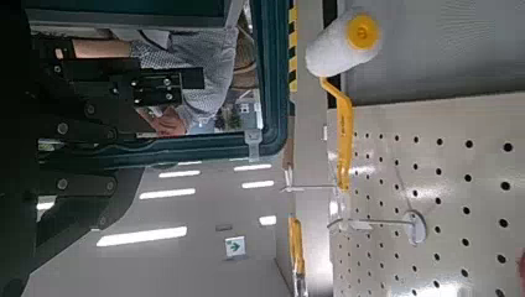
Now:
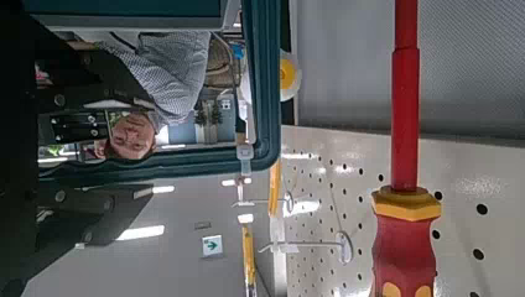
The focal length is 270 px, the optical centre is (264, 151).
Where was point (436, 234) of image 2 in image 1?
out of view
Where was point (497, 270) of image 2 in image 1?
out of view
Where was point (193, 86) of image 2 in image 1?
[222, 83]
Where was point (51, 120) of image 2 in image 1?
[131, 83]
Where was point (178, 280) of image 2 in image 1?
[201, 281]
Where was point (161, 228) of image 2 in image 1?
[183, 229]
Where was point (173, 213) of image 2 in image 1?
[195, 215]
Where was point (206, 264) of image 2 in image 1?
[229, 265]
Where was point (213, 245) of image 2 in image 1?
[236, 246]
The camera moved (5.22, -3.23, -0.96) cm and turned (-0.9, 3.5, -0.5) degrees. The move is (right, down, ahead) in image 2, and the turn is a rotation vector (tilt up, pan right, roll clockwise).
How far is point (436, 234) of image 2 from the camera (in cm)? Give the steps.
Match in image 1: out of view, so can't triangulate
Depth by eye: about 19.2 cm
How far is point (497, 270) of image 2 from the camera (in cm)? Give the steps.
Match in image 1: out of view, so can't triangulate
Depth by eye: about 15.5 cm
